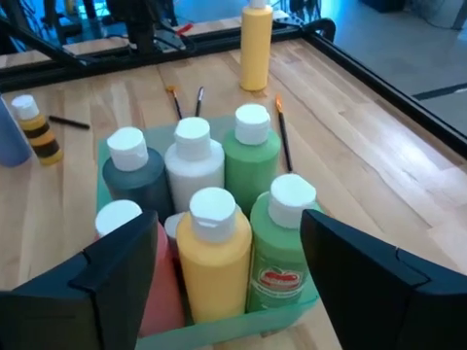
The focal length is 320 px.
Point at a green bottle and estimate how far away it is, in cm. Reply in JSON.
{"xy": [279, 255], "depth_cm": 20.1}
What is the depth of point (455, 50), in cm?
244.3
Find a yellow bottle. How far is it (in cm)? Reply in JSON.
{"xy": [214, 255], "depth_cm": 19.1}
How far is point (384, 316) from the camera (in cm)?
6.7
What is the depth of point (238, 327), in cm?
25.0
